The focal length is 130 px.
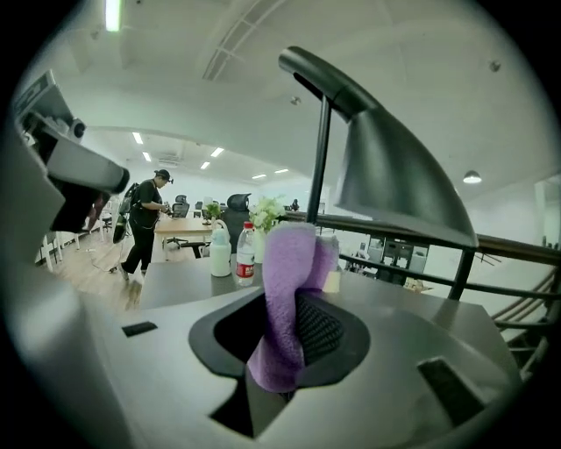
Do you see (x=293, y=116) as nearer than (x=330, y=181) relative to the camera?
Yes

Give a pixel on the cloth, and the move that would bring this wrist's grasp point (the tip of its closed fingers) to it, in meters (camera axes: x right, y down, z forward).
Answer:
[281, 306], offset (0.007, 0.009, -0.020)

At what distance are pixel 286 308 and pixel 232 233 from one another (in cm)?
119.2

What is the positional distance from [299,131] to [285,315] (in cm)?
378.0

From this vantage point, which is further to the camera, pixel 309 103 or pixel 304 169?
pixel 304 169

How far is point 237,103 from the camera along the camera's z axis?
198.5 centimetres

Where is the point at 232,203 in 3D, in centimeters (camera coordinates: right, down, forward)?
(-48.3, -18.3, 123.2)

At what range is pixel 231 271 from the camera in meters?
0.53

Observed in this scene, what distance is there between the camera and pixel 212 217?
152.7 cm

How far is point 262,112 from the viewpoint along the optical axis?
2.33 meters

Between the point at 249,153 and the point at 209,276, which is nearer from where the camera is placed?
the point at 209,276

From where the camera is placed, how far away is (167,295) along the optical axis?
300mm

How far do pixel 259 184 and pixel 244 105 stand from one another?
15.653 ft

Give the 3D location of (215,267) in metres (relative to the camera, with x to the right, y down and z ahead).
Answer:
(-0.259, 0.178, 0.462)

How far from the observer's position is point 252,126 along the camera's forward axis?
2.38 m

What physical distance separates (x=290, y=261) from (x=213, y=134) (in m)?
2.83

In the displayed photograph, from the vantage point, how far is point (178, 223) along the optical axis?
1.55 m

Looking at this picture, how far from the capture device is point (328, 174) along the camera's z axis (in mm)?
4717
